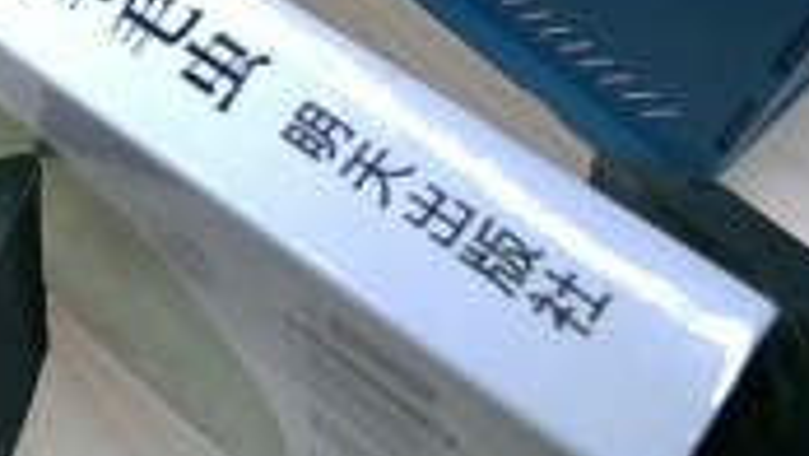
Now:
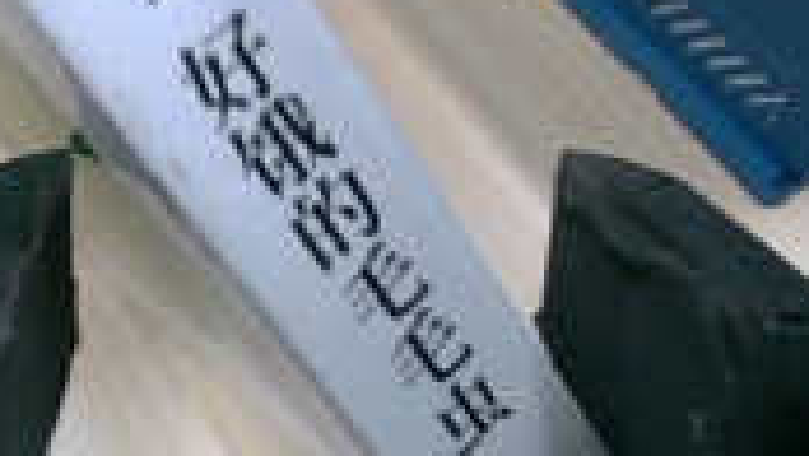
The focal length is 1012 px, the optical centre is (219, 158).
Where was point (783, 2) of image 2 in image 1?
[658, 25]
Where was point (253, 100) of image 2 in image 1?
moved
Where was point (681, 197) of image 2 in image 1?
on the gripper
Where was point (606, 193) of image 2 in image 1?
on the gripper
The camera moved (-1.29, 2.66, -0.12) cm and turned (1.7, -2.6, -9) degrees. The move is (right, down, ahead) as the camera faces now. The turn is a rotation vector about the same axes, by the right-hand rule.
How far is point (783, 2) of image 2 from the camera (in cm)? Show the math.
Same point in image 1: (658, 25)
Lens distortion: small
Without the rotation = (658, 25) rotated by (-1.7, 2.6, 9) degrees = (726, 128)
Parallax in y = 128 - 2 = 126 px
Pixels from centre = 128 - 158 = -30 px
Depth = (focal length * move down - pixels from centre * move ahead) / parallax = (1012 * 2.66 - (-30) * (-0.12)) / 126 = (2691.92 - 3.6) / 126 = 2688.32 / 126 = 21.3 cm
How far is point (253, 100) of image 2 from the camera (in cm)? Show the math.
Same point in image 1: it moved, so can't triangulate
Depth by eye ~ 9.5 cm
